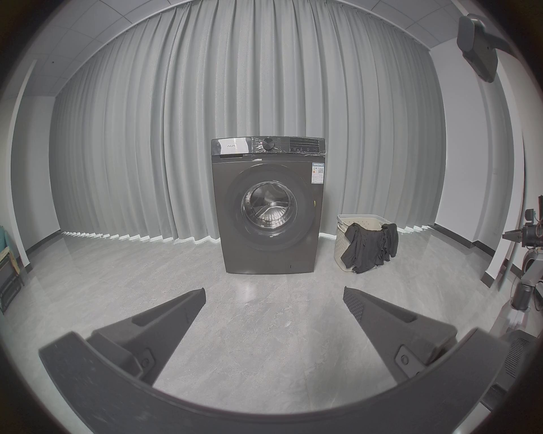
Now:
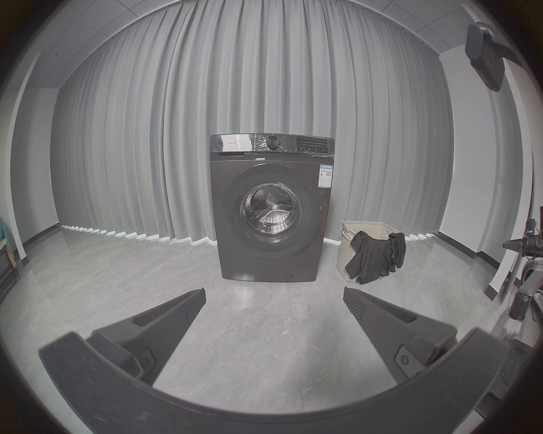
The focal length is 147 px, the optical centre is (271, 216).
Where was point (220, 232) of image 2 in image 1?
[222, 229]
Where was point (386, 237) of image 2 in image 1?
[379, 228]
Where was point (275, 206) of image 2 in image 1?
[273, 203]
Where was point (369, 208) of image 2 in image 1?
[364, 203]
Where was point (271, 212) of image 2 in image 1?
[270, 209]
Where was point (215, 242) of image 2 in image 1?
[217, 240]
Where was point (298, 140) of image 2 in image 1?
[291, 141]
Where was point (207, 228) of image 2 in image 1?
[209, 227]
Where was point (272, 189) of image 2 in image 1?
[269, 187]
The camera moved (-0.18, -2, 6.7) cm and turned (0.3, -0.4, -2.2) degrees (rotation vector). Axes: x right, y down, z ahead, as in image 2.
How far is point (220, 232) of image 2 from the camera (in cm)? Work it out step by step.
In image 1: (222, 229)
Lens distortion: small
With the camera's turn undone = (222, 229) rotated by (-0.3, 0.4, 2.2) degrees = (223, 228)
Disparity in y = 228 - 232 = -4 px, too small to triangulate
Depth ≈ 77.7 cm
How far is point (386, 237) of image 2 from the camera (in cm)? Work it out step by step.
In image 1: (379, 228)
Lens distortion: too large to triangulate
Depth ≈ 92.3 cm
